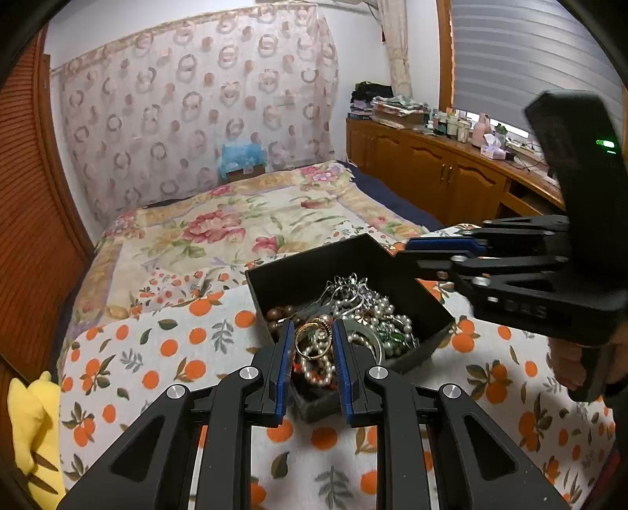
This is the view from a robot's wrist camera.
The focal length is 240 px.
Prompt: Taking depth into account, what's the distance between the bed located at (243, 219) and the spot at (495, 267)?
Response: Around 962 millimetres.

Prompt: the camera and the black box located at (431, 302) more than 380 millimetres apart? True or false?
Response: False.

Prompt: Measure how far the spot at (508, 314) and the orange-print cloth located at (165, 353) are from each other.
Response: Around 270 millimetres.

